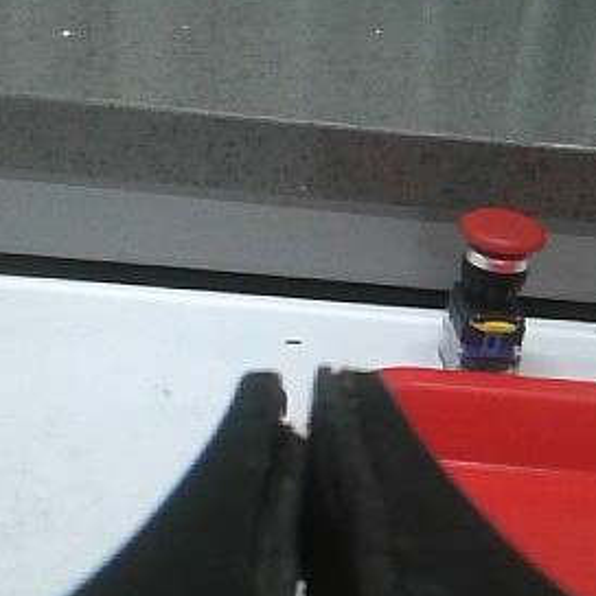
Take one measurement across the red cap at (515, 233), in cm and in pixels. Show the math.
Actual span ≈ 3.8 cm
Edge pixels: (463, 233), (546, 233)
Span in pixels = 546 - 463 = 83 px
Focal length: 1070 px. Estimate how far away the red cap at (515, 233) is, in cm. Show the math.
Depth = focal length * actual span / span in pixels = 1070 * 3.8 / 83 = 49.0 cm
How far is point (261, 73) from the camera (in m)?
0.585
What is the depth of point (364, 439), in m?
0.102
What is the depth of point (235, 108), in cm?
52.7
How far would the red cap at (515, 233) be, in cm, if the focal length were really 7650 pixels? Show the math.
Depth = focal length * actual span / span in pixels = 7650 * 3.8 / 83 = 350.2 cm
